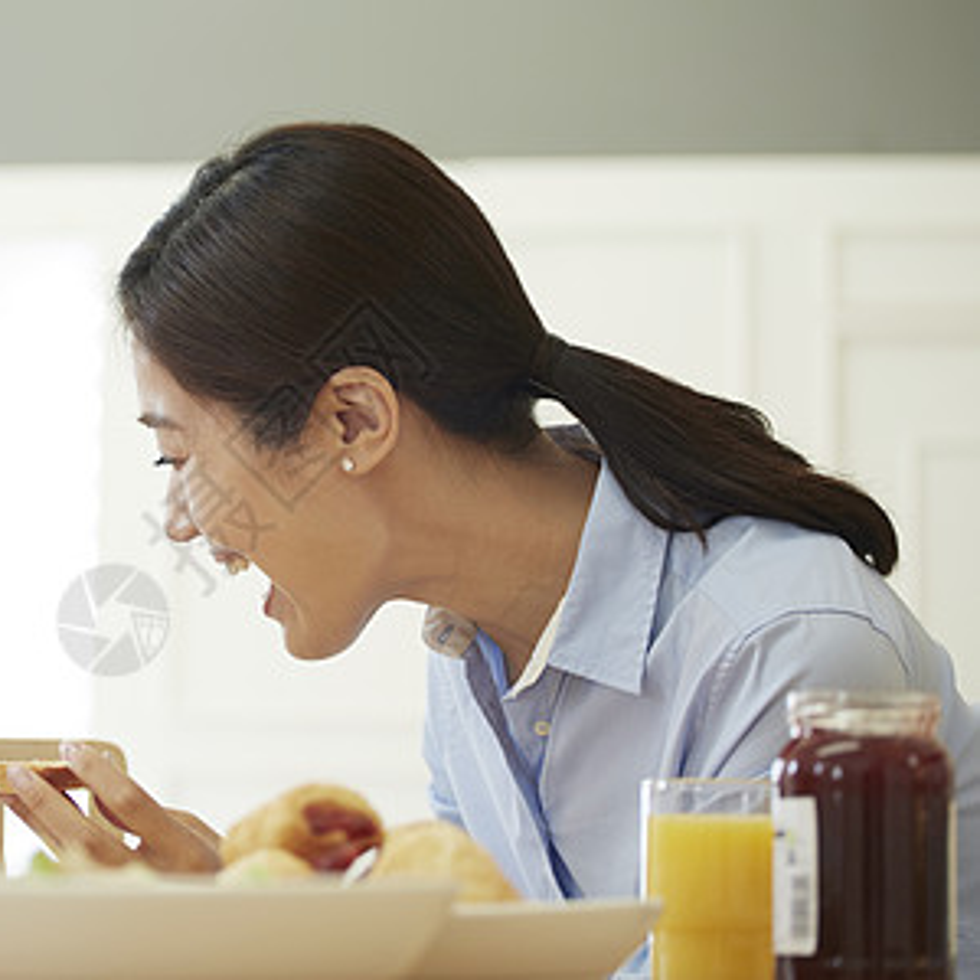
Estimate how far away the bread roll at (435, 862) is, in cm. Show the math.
Edge pixels: (375, 860), (520, 897)
Real size ≈ 6.3 cm
Size in the image = √((520 - 375)² + (897 - 860)²) = 150 px
Focal length ≈ 3260 px
Depth = focal length × real size / size in the image = 3260 × 6.3 / 150 = 136.9 cm
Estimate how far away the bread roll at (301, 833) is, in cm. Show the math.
Edge pixels: (229, 828), (382, 841)
Real size ≈ 6.6 cm
Size in the image = √((382 - 229)² + (841 - 828)²) = 154 px
Depth = focal length × real size / size in the image = 3260 × 6.6 / 154 = 139.7 cm
